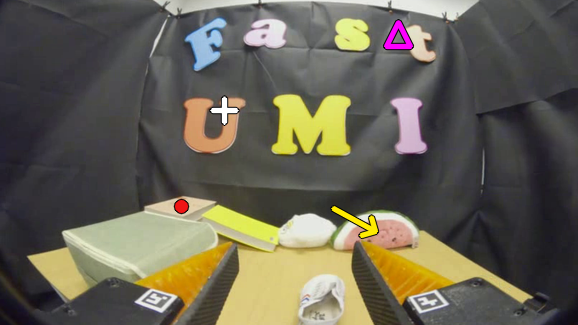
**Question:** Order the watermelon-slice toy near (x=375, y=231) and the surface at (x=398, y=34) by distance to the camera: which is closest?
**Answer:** watermelon-slice toy near (x=375, y=231)

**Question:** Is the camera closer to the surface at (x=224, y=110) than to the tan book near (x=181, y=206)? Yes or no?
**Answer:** No.

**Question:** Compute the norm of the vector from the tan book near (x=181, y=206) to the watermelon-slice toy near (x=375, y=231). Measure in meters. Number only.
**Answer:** 0.661

